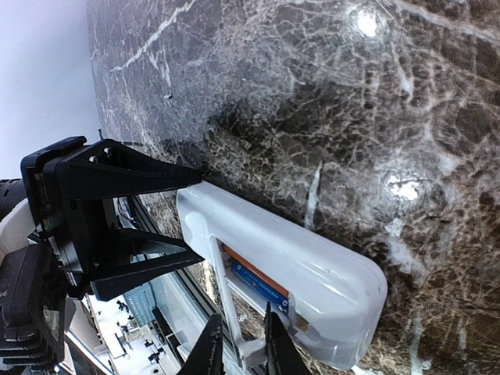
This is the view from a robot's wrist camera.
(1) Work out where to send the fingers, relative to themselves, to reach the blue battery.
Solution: 0.1 inches to the right; 0.2 inches up; 0.8 inches forward
